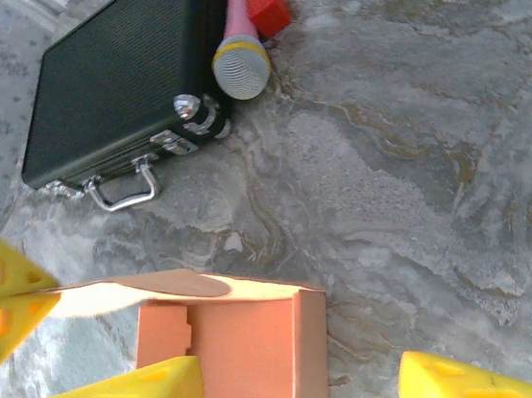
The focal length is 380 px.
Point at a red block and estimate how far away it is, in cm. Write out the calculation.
Location: (269, 14)
Edge pixels: (251, 19), (290, 19)
Size in pixels = 290 - 251 = 39 px
Real size ≈ 3.8 cm
Distance = focal length · real size / size in pixels = 380 · 3.8 / 39 = 37.0 cm
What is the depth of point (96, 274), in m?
0.44
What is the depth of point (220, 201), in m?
0.36
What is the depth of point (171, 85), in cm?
33.2
